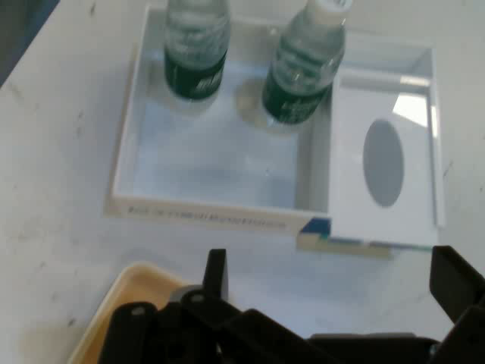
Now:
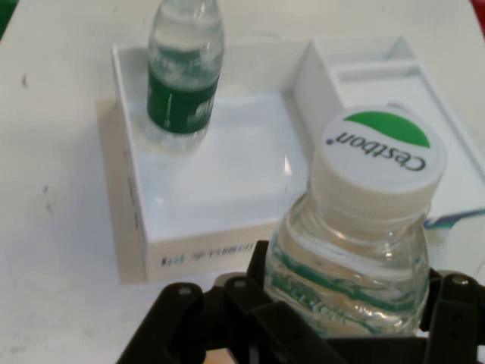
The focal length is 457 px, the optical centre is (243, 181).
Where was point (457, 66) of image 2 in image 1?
out of view
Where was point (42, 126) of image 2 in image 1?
[89, 56]
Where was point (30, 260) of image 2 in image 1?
[48, 169]
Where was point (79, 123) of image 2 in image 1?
[120, 60]
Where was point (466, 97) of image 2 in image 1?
out of view
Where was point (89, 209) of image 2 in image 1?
[104, 140]
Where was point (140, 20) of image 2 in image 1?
out of view
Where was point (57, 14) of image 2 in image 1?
out of view
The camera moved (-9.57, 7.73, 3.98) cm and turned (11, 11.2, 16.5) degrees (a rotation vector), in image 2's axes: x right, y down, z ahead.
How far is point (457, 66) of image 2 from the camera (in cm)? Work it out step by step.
Match in image 1: out of view, so can't triangulate
Estimated depth ≈ 59.4 cm
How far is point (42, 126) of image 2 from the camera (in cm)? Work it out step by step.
Match in image 1: (89, 56)
Lens distortion: small
Corrected for the turn = (89, 56) rotated by (-11, -11.2, -16.5) degrees = (-32, 203)
Disparity in y = 203 - 126 = 77 px
Pixels from centre = 203 - 181 = 22 px
Depth = (focal length * move down - pixels from centre * move ahead) / disparity = (457 * 7.73 - 22 * 3.98) / 77 = (3532.61 - 87.56) / 77 = 3445.05 / 77 = 44.7 cm
